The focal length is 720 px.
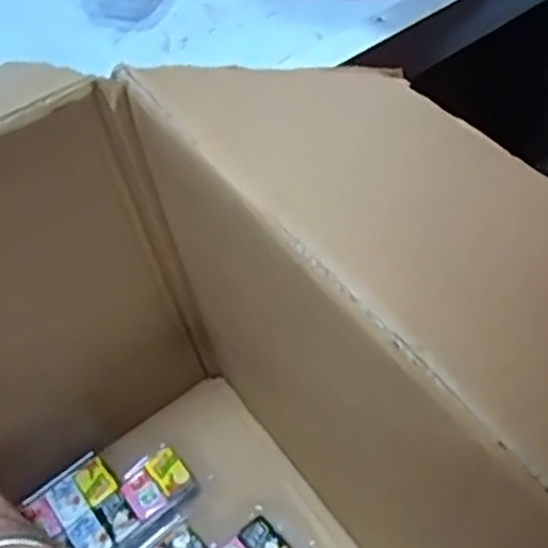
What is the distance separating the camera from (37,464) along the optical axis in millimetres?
431

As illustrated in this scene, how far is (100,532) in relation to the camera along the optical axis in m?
0.41

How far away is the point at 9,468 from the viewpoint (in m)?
0.42

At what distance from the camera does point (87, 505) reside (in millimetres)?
421

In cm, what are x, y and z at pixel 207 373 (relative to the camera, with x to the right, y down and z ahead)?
(-4.2, 6.4, 48.1)

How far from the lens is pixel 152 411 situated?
0.47m

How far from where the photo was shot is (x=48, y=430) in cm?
41.9

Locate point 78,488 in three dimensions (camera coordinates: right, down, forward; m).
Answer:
(-0.108, 0.119, 0.428)

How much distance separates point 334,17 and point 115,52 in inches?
5.96

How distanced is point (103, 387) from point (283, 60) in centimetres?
23.1

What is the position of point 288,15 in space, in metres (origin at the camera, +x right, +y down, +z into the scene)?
(0.011, -0.182, 0.490)

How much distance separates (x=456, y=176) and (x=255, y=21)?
0.24 meters

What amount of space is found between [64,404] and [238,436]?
3.97 inches

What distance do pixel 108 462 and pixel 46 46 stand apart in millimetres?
272

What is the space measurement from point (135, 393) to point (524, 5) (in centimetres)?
41.8

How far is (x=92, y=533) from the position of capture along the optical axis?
411mm

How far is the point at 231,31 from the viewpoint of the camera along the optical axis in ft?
1.58

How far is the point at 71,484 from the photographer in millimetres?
430
